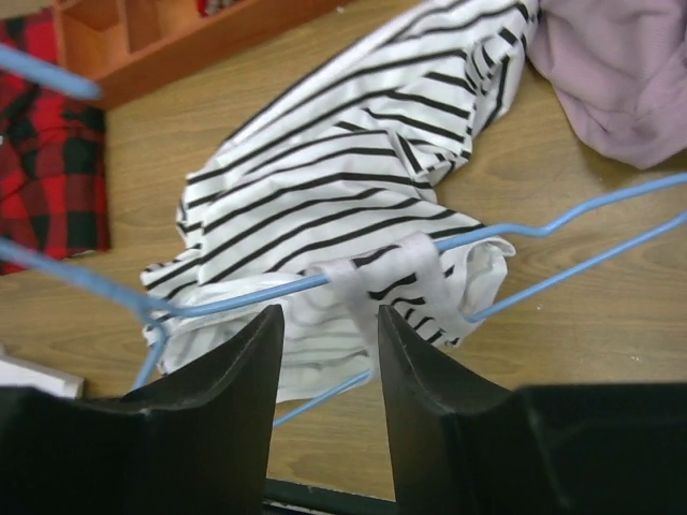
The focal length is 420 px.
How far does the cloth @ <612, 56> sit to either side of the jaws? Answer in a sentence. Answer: The off-center distance of the cloth @ <612, 56> from the gripper centerline is 16.3 cm right.
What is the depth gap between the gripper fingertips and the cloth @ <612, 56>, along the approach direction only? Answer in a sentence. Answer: In the gripper's forward direction, the gap from the tips to the cloth @ <612, 56> measures 16.6 cm.
